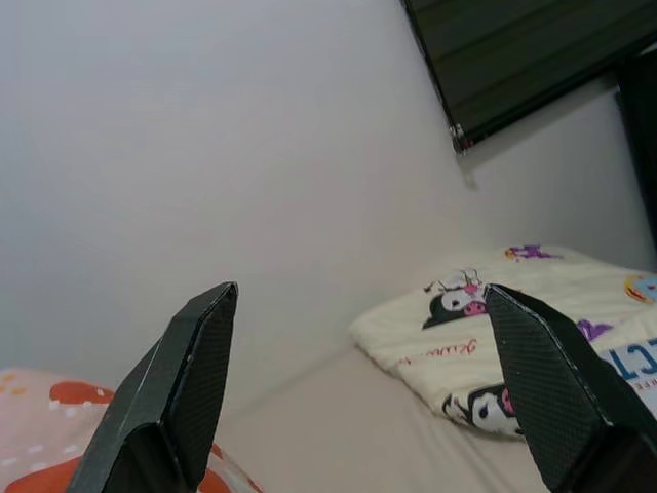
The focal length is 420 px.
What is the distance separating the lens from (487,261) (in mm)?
1050

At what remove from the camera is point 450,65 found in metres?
1.006

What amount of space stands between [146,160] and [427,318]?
0.714m

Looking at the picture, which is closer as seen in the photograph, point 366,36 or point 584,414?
point 584,414

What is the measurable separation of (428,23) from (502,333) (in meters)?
1.047

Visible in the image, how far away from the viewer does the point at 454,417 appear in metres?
0.693

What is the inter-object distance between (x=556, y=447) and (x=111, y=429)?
80mm

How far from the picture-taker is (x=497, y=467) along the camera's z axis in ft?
1.992

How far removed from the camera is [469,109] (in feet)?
3.402

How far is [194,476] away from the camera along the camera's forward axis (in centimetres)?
7.5

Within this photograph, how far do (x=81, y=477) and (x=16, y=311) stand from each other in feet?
3.318

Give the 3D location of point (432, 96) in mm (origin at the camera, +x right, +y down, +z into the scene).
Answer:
(265, -374, 1044)

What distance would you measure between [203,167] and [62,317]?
44.4 centimetres

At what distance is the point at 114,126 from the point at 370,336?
2.385 ft

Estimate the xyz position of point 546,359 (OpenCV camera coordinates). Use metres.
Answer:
(0.044, 0.024, 0.082)

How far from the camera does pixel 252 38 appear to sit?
90.3 cm

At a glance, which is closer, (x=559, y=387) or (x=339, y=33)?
(x=559, y=387)

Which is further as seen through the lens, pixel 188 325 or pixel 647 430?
pixel 188 325

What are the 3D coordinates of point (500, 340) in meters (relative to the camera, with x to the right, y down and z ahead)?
(0.045, 0.025, 0.106)

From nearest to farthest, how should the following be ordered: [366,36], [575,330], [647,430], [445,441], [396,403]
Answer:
[647,430], [575,330], [445,441], [396,403], [366,36]

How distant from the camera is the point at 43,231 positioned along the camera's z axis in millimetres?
850

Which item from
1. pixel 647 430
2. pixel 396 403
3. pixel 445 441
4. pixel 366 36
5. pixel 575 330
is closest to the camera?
pixel 647 430

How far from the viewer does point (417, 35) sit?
3.264ft
